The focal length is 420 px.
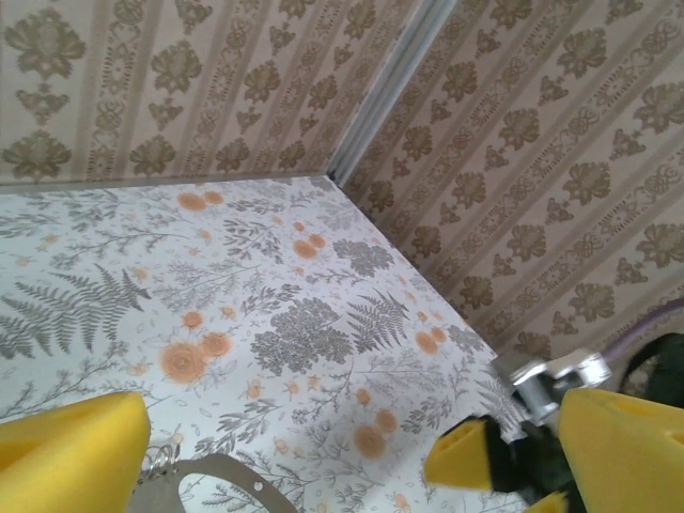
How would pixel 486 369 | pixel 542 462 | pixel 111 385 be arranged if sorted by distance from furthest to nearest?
pixel 486 369
pixel 111 385
pixel 542 462

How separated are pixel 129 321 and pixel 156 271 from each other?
7.8 cm

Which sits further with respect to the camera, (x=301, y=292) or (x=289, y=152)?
(x=289, y=152)

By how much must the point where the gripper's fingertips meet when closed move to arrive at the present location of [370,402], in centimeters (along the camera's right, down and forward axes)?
(2.8, 14.3, 41.4)

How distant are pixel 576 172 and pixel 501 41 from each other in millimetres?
254

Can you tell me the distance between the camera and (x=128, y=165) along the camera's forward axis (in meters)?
0.583

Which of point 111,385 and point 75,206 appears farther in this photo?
point 75,206

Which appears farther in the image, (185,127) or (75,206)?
(185,127)

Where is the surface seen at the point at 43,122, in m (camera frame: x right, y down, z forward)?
(-0.343, -0.153, 0.467)

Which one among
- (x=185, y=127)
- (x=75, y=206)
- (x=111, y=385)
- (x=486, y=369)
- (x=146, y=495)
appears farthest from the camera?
(x=486, y=369)

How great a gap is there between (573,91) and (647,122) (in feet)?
0.372

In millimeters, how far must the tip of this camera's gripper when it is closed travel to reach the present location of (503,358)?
251

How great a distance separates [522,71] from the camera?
2.242 feet

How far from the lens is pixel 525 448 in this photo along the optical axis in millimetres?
330

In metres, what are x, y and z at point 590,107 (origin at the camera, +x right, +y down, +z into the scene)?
(0.376, -0.230, 0.634)

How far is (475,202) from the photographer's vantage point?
2.537 feet

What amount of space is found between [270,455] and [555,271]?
55.4 centimetres

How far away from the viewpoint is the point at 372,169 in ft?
2.959

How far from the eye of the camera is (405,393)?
0.548 m

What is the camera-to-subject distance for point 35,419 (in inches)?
3.03

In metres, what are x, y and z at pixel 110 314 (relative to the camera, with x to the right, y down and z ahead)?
(-0.239, 0.059, 0.420)

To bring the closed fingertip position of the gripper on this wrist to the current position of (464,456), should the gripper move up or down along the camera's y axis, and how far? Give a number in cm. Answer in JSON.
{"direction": "down", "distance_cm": 13.1}

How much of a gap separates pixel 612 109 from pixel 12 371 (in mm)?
796

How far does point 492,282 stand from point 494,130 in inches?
10.82

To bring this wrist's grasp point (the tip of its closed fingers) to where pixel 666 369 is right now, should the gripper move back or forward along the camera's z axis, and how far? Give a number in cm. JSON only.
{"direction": "forward", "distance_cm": 17.8}

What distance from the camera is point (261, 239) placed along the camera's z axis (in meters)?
0.624

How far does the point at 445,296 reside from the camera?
33.38 inches
